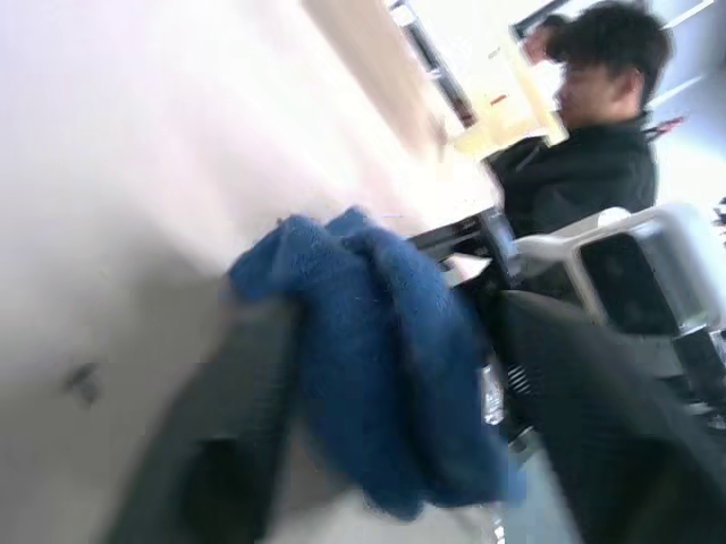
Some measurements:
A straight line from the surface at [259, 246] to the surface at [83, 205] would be 4.4 cm long.
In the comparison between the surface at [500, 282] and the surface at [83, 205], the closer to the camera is the surface at [83, 205].
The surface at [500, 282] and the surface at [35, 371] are 15.4 cm apart.
